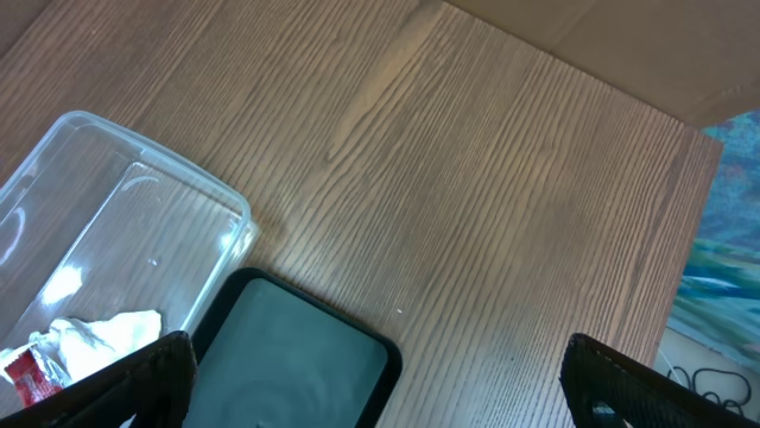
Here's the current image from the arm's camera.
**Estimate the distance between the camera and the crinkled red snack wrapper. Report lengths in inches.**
It's roughly 13.8 inches from the lens.

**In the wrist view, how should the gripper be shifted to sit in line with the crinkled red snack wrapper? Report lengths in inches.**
12.3 inches left and 8.5 inches down to line up with the crinkled red snack wrapper.

